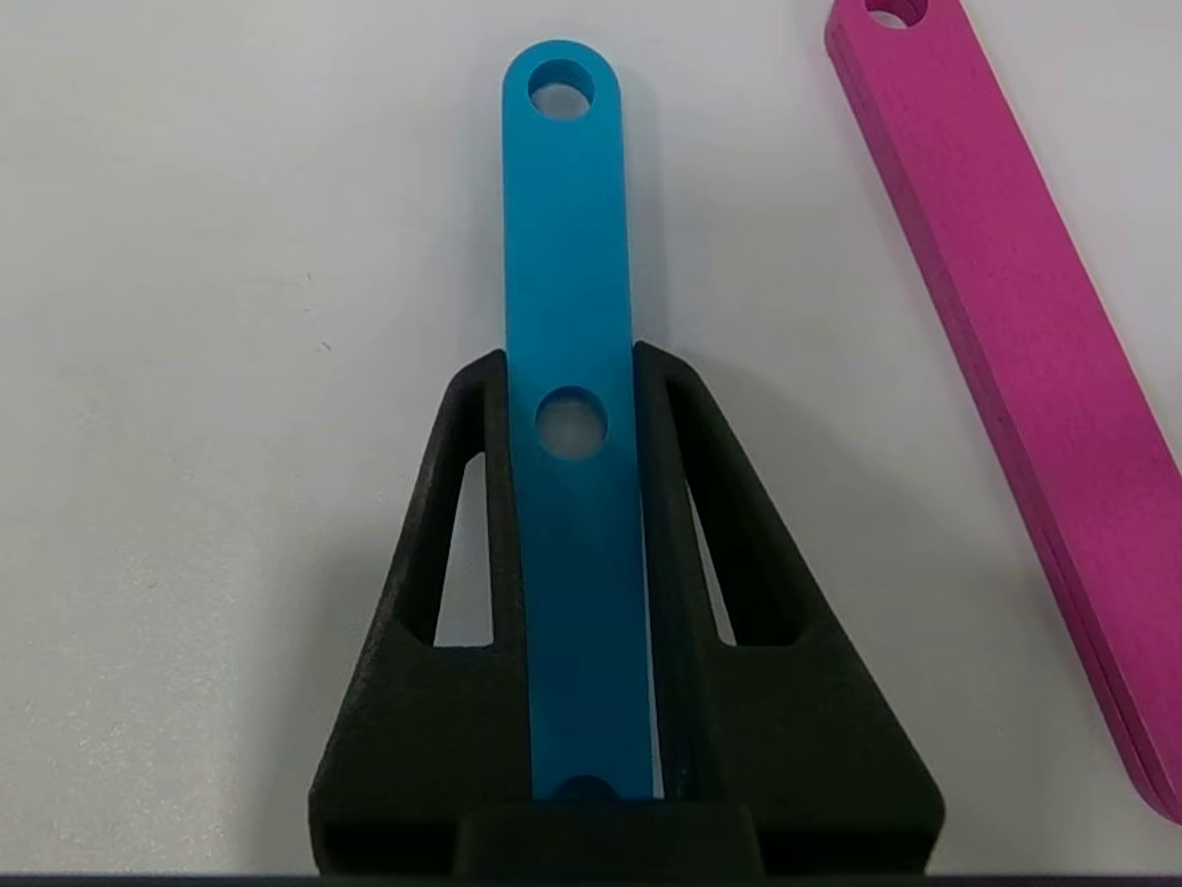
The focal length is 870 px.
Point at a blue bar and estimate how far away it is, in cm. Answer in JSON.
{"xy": [563, 237], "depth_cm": 12.2}
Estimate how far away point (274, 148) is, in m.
0.137
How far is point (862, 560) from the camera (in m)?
0.118
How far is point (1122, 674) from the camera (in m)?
0.106
